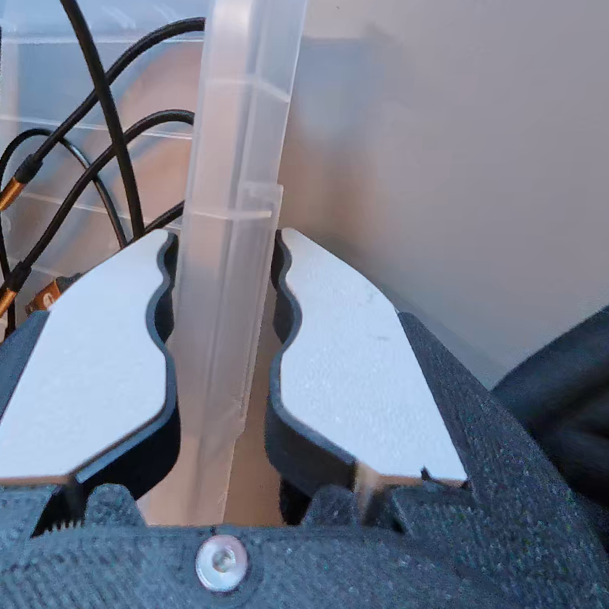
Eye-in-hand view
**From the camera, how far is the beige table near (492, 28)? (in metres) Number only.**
0.124

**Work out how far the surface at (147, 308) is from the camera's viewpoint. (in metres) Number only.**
0.090

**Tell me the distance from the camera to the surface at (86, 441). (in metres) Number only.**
0.064

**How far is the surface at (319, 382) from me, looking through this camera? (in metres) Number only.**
0.081

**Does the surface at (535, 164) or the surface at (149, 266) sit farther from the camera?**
surface at (535, 164)

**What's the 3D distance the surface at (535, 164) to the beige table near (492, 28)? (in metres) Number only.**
0.039

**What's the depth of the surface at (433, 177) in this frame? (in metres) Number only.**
0.136

